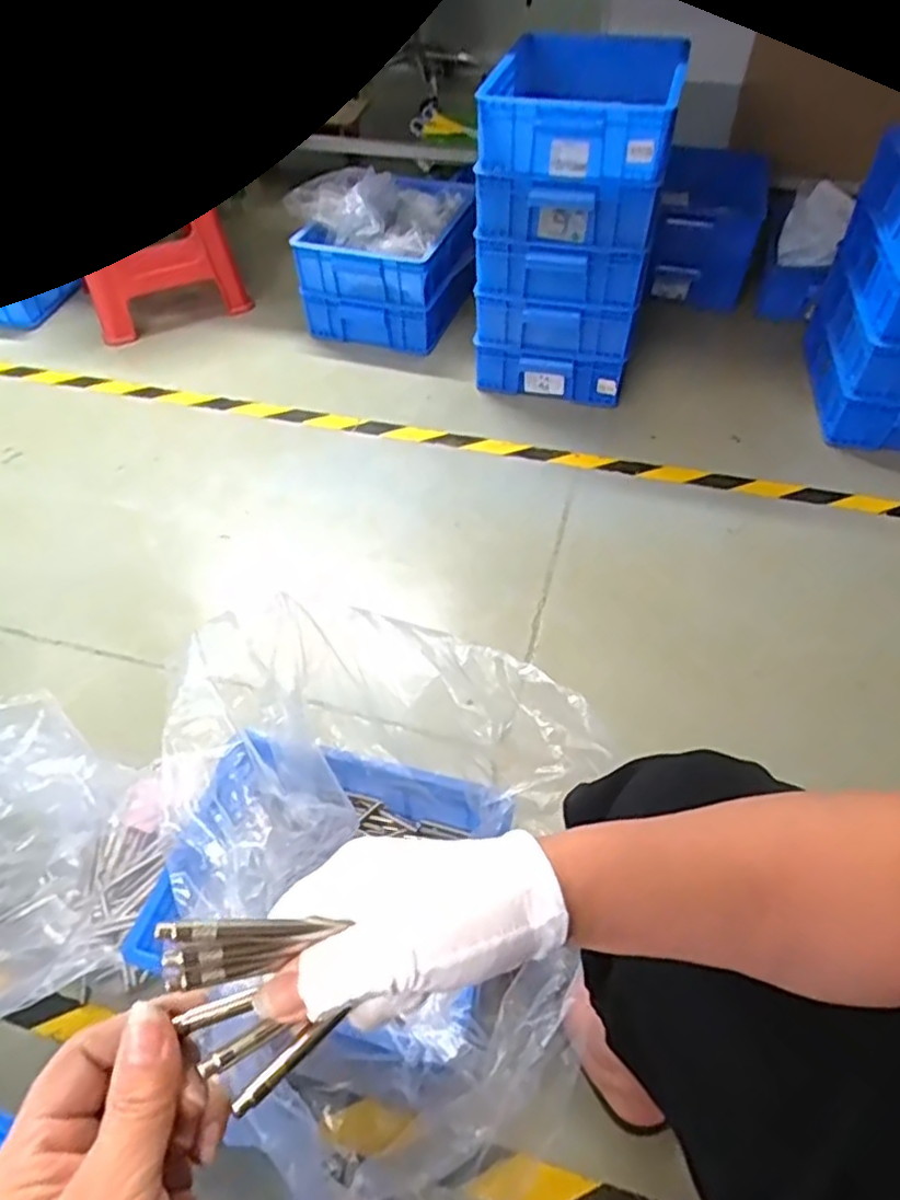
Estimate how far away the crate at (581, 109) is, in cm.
112.6
